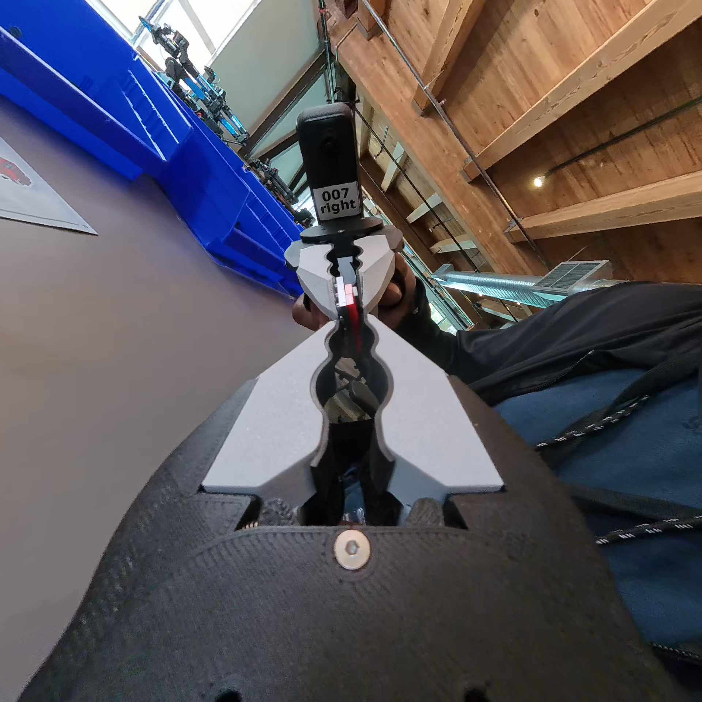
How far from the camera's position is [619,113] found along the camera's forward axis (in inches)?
98.24

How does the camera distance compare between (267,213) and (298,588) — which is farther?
(267,213)

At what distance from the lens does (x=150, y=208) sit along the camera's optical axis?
0.37m

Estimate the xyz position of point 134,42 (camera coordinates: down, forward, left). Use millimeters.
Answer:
(-2784, 2662, 1955)

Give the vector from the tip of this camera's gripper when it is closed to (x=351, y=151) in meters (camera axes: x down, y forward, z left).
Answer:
(-0.142, 0.080, 0.000)

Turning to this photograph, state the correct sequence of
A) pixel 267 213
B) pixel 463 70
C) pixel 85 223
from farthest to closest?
pixel 463 70 → pixel 267 213 → pixel 85 223

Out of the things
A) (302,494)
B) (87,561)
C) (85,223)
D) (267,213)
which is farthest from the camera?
(267,213)

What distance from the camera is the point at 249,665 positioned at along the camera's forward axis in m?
0.04

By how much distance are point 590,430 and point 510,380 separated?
11.3 centimetres

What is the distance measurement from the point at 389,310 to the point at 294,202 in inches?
170.76

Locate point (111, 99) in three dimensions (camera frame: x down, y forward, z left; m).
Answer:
(-0.384, 0.451, 0.367)

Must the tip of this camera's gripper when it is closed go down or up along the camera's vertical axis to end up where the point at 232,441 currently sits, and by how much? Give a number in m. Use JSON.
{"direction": "down", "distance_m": 0.039}

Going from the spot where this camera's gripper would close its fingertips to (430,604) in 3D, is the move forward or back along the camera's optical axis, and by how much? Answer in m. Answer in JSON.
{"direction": "back", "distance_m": 0.108}

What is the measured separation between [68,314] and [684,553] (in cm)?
35.8

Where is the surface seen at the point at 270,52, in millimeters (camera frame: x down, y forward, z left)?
(-3952, 3904, 1069)

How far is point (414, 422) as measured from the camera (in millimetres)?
79

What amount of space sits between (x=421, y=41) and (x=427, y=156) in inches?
48.96

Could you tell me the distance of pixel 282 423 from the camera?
0.08 meters

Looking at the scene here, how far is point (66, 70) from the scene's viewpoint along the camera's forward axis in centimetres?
44.3

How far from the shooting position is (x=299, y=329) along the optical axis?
20.30 inches

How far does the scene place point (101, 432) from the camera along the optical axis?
0.461 feet

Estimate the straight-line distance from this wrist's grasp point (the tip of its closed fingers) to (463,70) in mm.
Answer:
4894

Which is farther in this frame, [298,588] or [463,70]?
[463,70]

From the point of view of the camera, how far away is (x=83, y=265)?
20.7cm

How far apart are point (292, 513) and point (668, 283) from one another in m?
0.44

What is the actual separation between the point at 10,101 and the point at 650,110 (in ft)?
12.24
